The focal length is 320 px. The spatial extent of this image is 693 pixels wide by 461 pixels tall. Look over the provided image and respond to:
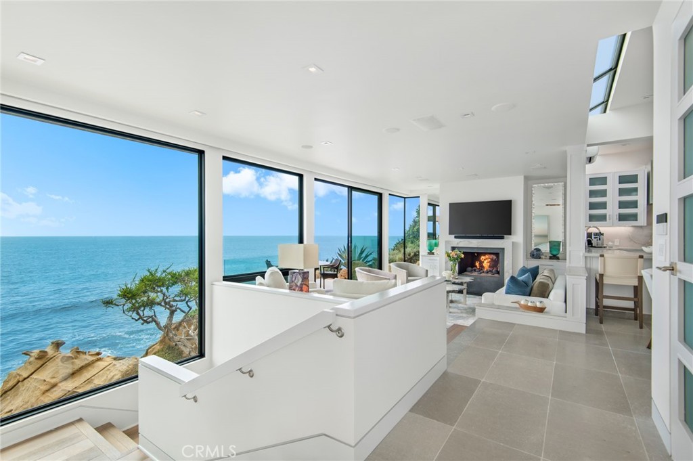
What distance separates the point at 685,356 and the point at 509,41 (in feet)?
6.41

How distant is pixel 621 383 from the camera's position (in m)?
2.67

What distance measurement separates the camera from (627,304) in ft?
17.4

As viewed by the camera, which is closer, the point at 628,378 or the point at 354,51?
the point at 354,51

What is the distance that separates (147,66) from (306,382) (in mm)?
2457

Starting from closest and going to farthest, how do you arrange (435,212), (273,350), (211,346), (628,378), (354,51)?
(273,350), (354,51), (628,378), (211,346), (435,212)

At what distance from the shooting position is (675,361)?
165cm

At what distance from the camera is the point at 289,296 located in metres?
3.15

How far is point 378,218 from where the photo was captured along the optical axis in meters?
8.52

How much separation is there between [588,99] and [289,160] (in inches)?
154

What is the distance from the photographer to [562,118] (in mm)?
3379

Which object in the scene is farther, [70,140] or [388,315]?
[70,140]

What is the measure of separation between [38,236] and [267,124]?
2.48 m

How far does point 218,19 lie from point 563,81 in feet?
8.44

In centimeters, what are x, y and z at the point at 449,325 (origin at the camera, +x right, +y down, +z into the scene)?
(149, 137, 463)

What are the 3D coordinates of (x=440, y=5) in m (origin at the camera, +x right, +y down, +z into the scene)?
(0.50, -1.20, 1.70)

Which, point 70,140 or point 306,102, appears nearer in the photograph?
point 306,102

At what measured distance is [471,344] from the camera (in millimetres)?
3631

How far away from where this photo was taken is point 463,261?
25.5ft

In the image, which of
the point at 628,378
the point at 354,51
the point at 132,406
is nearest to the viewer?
the point at 354,51

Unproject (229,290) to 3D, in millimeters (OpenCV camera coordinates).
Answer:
(-1408, 726, 3861)

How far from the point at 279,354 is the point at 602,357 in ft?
11.0

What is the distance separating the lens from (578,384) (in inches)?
104
